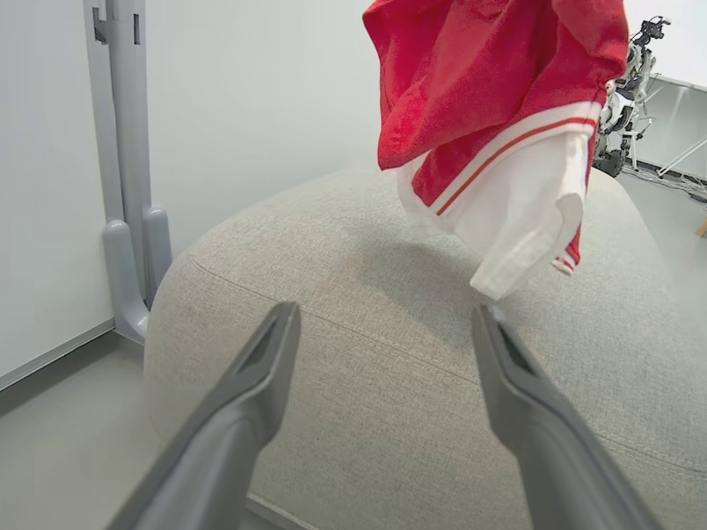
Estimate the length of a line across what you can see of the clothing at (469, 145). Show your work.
Actual size ≈ 13.9 cm
Endpoints: (378, 145), (593, 145)
Size in the image = 593 − 378 = 215 px
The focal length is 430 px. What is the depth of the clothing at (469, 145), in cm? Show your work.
Distance from the camera = focal length × actual size / size in the image = 430 × 13.9 / 215 = 27.8 cm
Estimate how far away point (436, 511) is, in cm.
33.1
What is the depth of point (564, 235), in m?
0.28
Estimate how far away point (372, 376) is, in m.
0.33
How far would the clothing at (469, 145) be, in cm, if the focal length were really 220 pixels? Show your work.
Distance from the camera = focal length × actual size / size in the image = 220 × 13.9 / 215 = 14.2 cm
